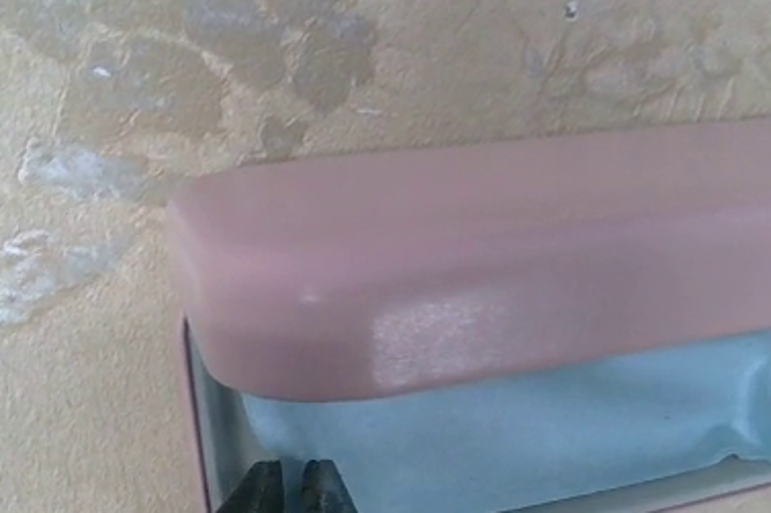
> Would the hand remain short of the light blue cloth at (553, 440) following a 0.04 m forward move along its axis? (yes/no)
No.
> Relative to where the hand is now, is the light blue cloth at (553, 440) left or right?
Right.
